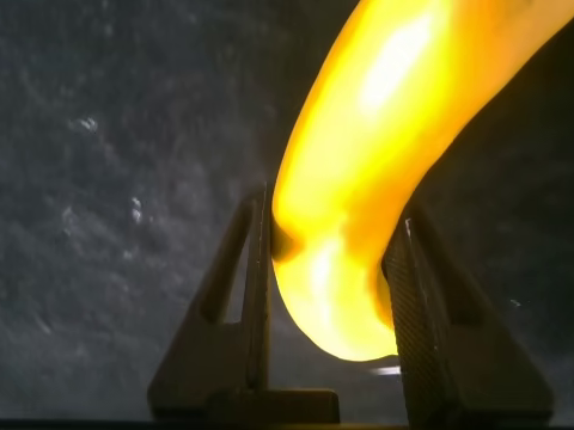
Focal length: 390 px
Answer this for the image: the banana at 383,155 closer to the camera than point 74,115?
yes
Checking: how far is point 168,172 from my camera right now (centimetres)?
around 13.4 centimetres
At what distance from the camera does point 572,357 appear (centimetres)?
around 17.4 centimetres
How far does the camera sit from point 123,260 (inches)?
around 6.5 inches
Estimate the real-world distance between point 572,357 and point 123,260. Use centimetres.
around 20.7 centimetres
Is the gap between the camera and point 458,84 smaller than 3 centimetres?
no
